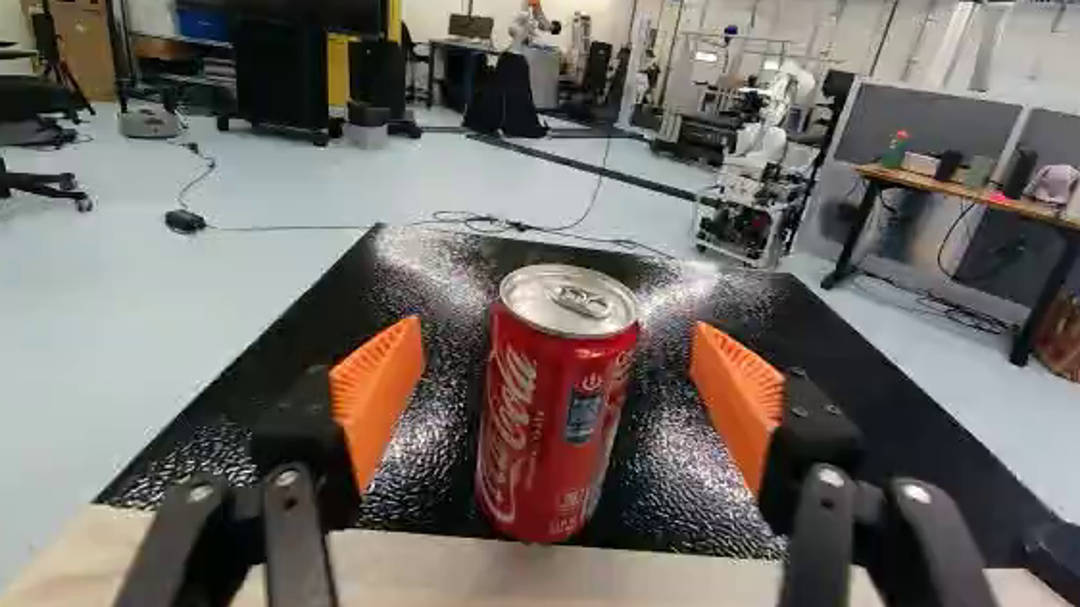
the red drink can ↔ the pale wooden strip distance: 7.5 cm
